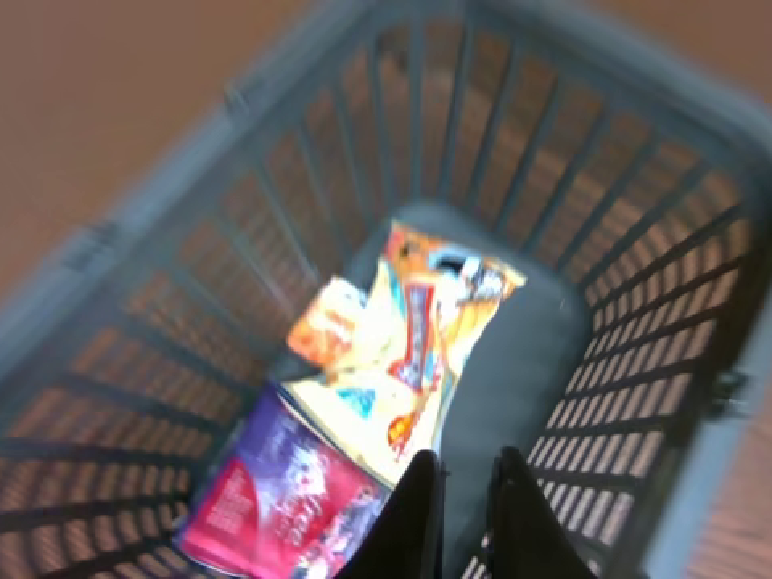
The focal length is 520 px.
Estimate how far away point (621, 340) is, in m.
0.395
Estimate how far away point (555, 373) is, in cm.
49.0
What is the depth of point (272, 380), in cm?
45.5
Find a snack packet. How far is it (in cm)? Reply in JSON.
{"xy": [375, 402], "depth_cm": 44.6}
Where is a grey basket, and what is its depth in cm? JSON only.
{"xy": [499, 106], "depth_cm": 37.8}
